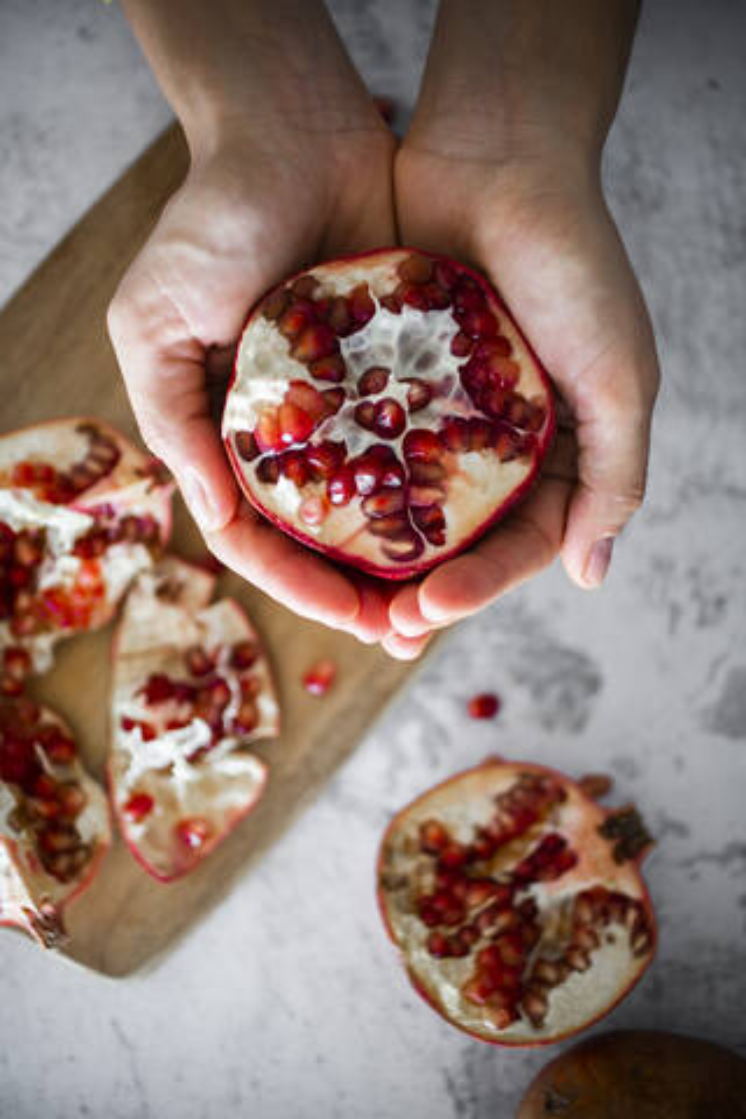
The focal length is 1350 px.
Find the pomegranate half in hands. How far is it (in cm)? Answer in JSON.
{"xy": [385, 409], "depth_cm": 34.5}
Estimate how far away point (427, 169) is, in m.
0.39
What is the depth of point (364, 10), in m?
0.46
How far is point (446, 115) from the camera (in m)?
0.39
